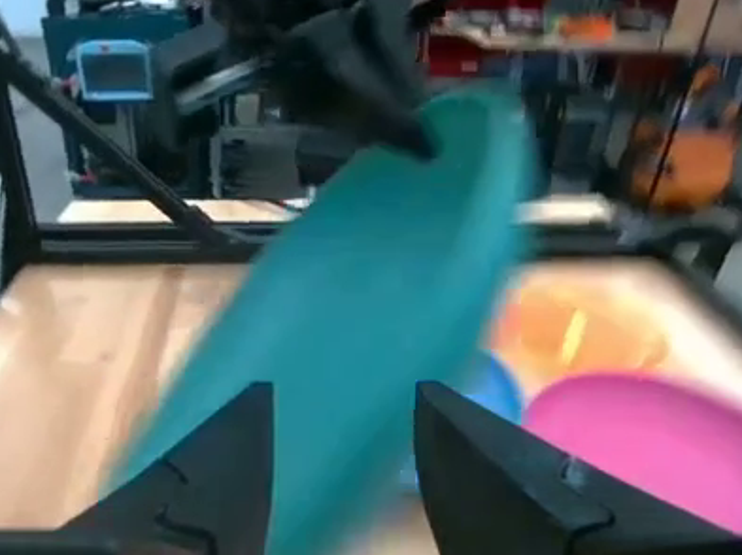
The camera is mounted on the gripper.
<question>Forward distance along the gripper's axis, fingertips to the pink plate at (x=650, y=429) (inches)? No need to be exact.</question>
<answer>12 in more.</answer>
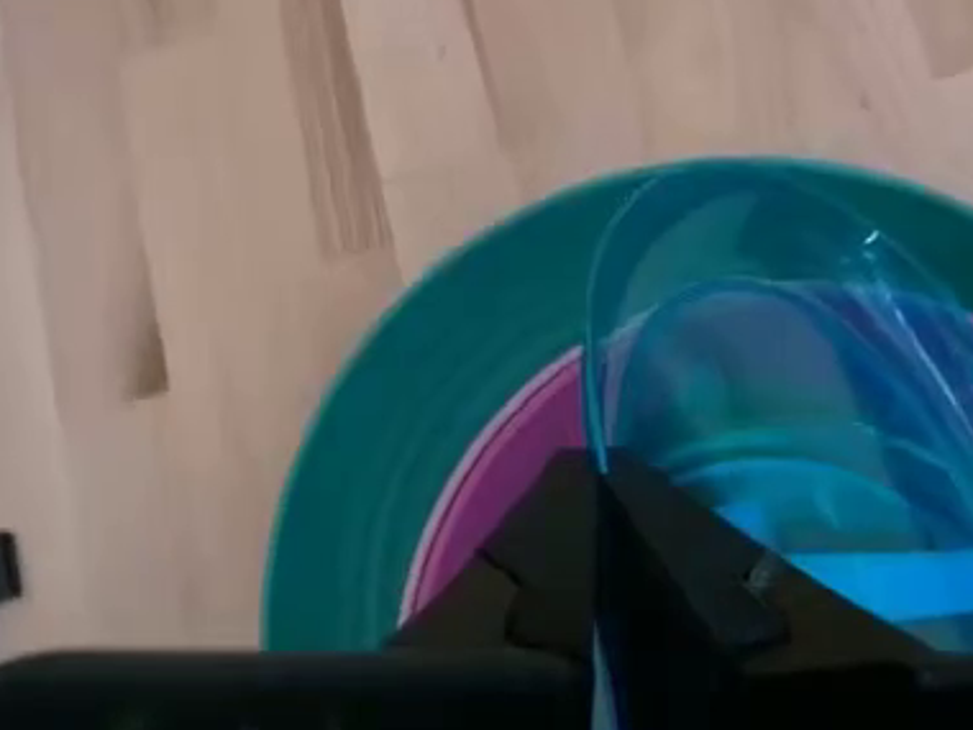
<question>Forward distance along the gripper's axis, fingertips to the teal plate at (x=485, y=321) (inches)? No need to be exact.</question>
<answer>5 in more.</answer>
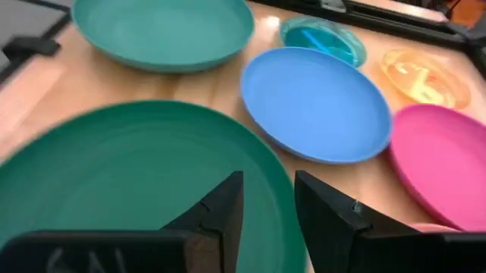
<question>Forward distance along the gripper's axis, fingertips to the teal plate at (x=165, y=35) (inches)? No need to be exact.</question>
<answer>12 in more.</answer>
